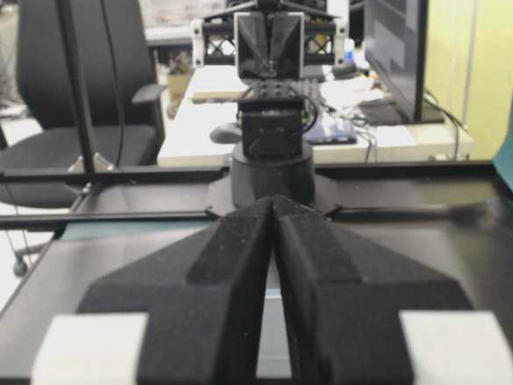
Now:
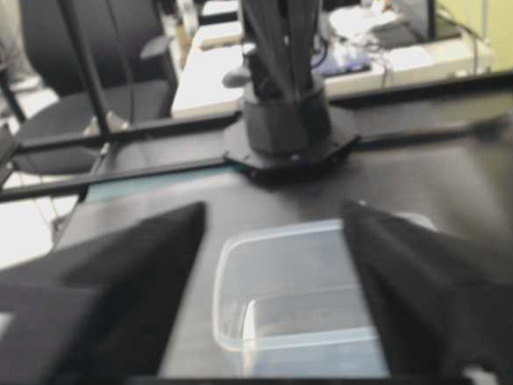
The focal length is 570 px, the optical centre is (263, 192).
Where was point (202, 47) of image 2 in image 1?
[193, 100]
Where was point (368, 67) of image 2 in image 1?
[354, 140]
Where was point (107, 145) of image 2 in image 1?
[89, 184]
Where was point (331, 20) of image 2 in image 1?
[321, 90]
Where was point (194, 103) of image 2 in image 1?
[180, 153]
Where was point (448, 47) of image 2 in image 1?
[431, 131]
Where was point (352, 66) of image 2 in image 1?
[338, 137]
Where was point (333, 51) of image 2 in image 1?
[321, 120]
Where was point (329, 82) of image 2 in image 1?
[316, 150]
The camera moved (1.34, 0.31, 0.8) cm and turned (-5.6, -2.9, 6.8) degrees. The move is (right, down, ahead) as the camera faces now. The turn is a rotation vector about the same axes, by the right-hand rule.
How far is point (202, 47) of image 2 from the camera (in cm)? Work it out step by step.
Same point in image 1: (193, 100)
Lens distortion: small
With the camera's turn undone = (193, 100) rotated by (5.6, 2.9, -6.8) degrees = (207, 50)
Disparity in x = 207 - 202 = 5 px, too small to triangulate
Estimated depth ~ 137.8 cm
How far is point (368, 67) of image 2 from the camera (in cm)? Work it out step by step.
Same point in image 1: (354, 140)
Lens distortion: small
With the camera's turn undone = (354, 140) rotated by (5.6, 2.9, -6.8) degrees = (375, 70)
Disparity in x = 375 - 368 = 7 px, too small to triangulate
Estimated depth ~ 110.9 cm
